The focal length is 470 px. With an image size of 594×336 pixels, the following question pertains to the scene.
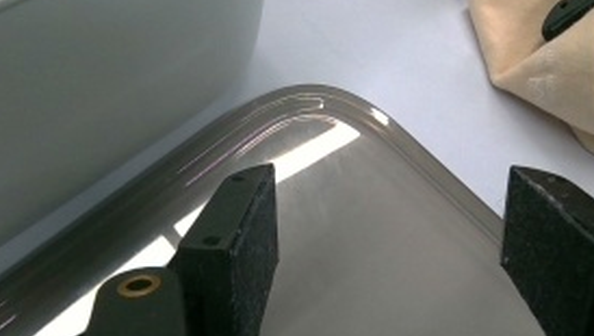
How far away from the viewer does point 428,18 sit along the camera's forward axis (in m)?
0.19

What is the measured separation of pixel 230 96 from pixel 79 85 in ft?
0.21

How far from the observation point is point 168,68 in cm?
12.1

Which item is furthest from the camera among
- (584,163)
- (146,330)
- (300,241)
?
(584,163)

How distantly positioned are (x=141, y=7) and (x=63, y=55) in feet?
0.06

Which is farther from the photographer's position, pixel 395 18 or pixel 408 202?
pixel 395 18

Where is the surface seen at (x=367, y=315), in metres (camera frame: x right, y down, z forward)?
(0.020, 0.042, 0.132)

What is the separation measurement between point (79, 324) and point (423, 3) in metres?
0.17

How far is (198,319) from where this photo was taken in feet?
0.24

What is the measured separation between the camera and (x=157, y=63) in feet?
0.38

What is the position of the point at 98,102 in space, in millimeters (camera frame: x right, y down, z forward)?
(-44, -15, 111)

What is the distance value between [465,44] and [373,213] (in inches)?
3.39

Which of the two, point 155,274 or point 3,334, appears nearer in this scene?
point 155,274

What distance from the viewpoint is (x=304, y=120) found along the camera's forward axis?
15.9 centimetres

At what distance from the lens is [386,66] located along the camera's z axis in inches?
6.89

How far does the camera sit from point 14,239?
132 millimetres

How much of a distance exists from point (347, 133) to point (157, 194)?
64 mm

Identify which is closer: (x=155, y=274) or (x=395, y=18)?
(x=155, y=274)

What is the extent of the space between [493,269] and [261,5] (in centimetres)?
10.8

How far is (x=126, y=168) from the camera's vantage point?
0.14 metres

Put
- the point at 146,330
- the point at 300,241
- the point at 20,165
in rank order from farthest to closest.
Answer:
1. the point at 300,241
2. the point at 20,165
3. the point at 146,330

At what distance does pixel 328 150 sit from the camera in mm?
155

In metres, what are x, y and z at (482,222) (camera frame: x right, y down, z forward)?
(0.061, 0.018, 0.149)
